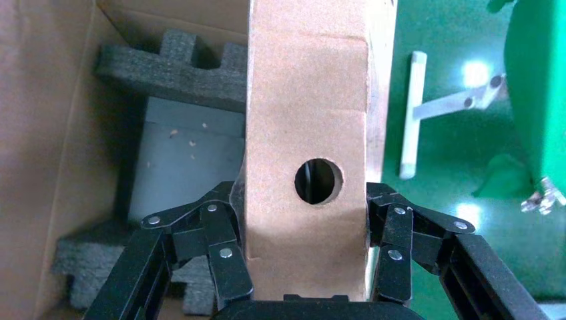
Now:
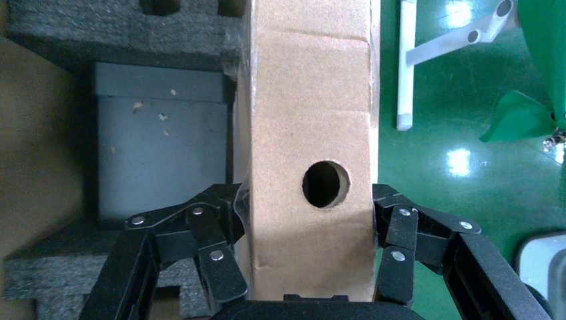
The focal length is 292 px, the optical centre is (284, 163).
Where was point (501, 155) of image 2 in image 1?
[500, 212]
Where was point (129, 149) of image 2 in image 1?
[161, 166]
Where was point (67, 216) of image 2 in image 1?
[101, 216]
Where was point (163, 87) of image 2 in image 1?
[197, 121]
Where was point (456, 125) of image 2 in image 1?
[455, 179]
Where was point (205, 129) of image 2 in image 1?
[227, 156]
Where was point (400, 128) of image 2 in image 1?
[402, 176]
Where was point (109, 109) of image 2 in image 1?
[151, 132]
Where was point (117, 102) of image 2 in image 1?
[158, 128]
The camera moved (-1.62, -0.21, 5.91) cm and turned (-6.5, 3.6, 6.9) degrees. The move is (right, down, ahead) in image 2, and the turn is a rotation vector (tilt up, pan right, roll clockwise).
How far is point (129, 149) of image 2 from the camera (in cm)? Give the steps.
In image 1: (161, 166)
Lens distortion: small
Without the rotation = (161, 166) rotated by (6.5, -3.6, -6.9) degrees = (138, 149)
Disparity in x = 138 − 129 = 9 px, too small to triangulate
Depth ≈ 40.1 cm
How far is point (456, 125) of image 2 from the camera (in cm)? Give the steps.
In image 1: (455, 179)
Lens distortion: small
Without the rotation = (455, 179) rotated by (6.5, -3.6, -6.9) degrees = (431, 127)
Disparity in x = 431 − 456 = -25 px
Pixels from centre = 431 − 284 = 147 px
Depth = (focal length × move right − pixels from centre × move ahead) / disparity = (292 × (-1.62) − 147 × 5.91) / (-25) = (-473.04 − 868.77) / (-25) = -1341.81 / (-25) = 53.7 cm
